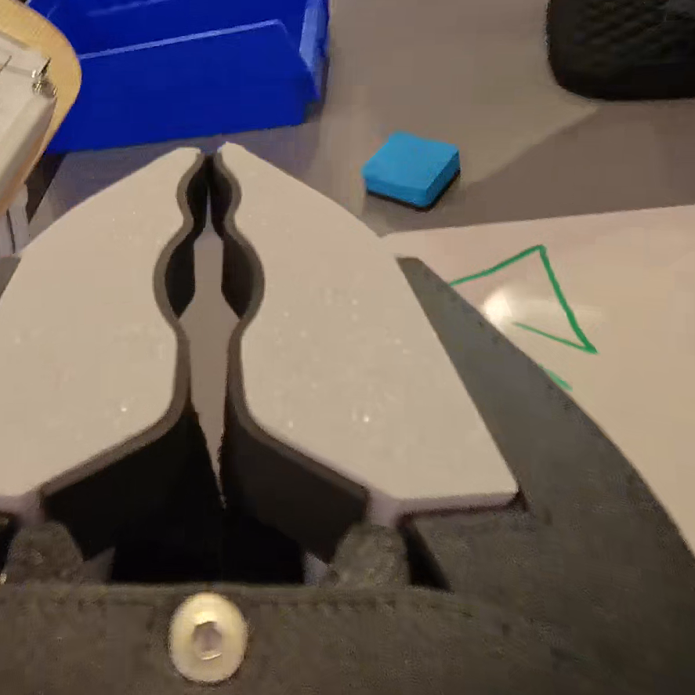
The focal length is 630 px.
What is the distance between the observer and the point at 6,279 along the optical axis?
82mm

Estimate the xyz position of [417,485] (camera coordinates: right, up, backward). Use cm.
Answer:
(0.6, -1.3, -7.2)

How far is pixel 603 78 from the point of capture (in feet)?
1.499

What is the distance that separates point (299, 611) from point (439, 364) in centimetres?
3.6

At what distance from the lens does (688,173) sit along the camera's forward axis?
0.418m

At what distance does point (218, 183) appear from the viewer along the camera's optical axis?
0.111m

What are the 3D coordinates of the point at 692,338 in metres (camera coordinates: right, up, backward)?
(0.160, 0.012, -0.358)

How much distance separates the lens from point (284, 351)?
8.1cm

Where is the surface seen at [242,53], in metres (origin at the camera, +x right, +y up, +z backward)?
(-0.078, 0.222, -0.435)

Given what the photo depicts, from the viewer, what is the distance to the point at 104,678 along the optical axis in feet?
0.166

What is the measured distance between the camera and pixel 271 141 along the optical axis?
1.631ft

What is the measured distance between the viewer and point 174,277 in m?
0.094

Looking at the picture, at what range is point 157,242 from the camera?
3.63 inches
